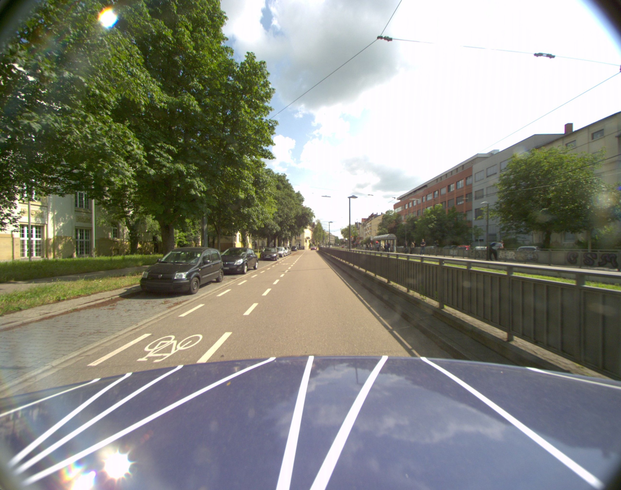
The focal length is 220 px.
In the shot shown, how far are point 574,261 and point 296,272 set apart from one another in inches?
585

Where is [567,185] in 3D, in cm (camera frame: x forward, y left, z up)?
(1894, -2224, 540)

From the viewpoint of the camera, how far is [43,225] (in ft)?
67.1

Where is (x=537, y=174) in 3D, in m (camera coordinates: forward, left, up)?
(22.91, -23.67, 7.72)

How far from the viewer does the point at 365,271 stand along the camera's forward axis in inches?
384

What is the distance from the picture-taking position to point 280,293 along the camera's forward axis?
7688mm

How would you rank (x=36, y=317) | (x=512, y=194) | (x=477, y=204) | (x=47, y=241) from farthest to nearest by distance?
(x=477, y=204)
(x=512, y=194)
(x=47, y=241)
(x=36, y=317)

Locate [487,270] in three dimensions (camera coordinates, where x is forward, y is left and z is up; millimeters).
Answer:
(13584, -10952, -1437)

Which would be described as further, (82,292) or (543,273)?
(543,273)

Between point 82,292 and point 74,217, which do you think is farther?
point 74,217

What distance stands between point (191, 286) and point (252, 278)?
435 cm

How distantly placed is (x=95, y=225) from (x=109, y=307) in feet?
90.8

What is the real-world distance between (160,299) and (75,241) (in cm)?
2597

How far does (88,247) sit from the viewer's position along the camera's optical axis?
24764 millimetres

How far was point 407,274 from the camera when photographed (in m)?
5.55

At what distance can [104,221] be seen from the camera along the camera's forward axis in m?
22.5

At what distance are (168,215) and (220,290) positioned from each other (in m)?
6.35

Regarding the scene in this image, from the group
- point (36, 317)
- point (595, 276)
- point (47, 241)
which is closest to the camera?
point (36, 317)

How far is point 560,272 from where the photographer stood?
10.0 metres

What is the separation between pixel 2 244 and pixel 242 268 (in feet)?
71.9

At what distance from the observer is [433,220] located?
153ft

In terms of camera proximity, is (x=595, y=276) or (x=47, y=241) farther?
(x=47, y=241)

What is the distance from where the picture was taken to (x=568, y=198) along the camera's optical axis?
18192 mm
